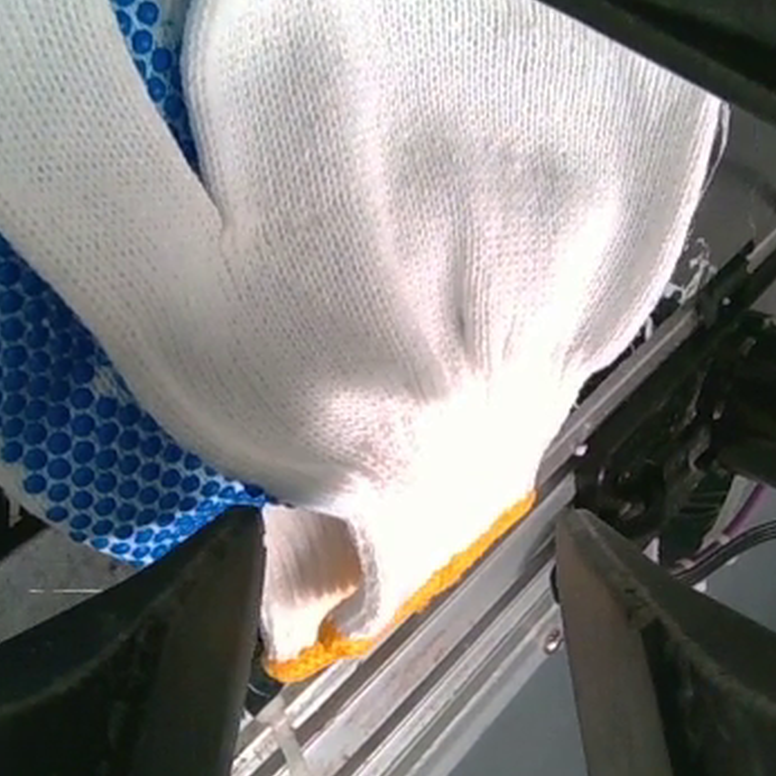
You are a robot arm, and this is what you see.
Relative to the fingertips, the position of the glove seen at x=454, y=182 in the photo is higher.
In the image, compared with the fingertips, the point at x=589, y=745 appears lower.
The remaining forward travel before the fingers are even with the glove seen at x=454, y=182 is 51 mm.
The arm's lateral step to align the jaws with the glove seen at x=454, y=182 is 8 mm right.
